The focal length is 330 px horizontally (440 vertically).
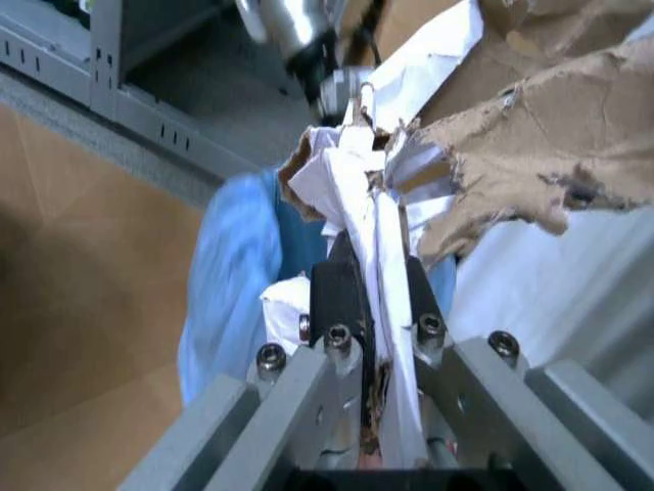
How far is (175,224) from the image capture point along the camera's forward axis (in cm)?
72.7

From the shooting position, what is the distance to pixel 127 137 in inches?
31.65

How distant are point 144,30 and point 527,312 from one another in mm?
890

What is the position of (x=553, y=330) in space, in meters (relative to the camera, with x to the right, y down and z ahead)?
(0.356, 0.094, 0.508)

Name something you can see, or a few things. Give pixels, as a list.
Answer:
- wad (353, 189)
- bin (230, 277)

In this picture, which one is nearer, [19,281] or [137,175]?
[19,281]

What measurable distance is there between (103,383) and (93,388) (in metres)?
0.01

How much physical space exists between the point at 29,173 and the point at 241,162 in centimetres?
41.0

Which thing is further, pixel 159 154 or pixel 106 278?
pixel 159 154

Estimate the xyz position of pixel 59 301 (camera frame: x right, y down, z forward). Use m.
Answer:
(-0.416, 0.061, 0.520)

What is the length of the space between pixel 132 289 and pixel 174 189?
0.852 feet

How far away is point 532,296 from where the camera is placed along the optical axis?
53.1 centimetres

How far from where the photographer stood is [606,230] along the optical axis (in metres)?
0.46

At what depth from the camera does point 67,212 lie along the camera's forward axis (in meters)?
0.62

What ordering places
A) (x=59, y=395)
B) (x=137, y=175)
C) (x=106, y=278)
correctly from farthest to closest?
(x=137, y=175) → (x=106, y=278) → (x=59, y=395)

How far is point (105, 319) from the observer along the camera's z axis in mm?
538

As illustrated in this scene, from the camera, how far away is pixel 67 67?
2.271ft

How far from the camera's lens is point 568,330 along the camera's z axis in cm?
49.7
